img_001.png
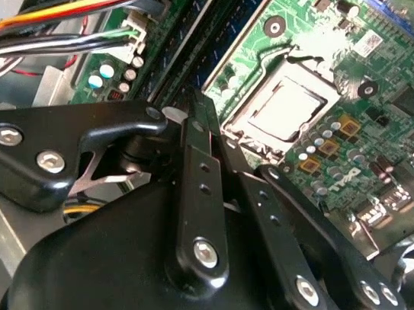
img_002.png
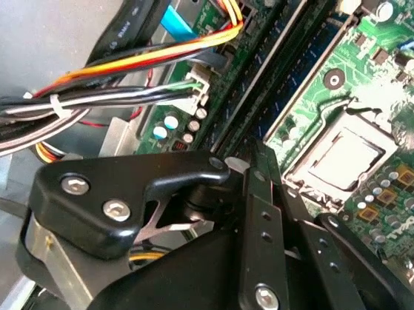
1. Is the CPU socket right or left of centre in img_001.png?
right
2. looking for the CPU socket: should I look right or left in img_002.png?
right
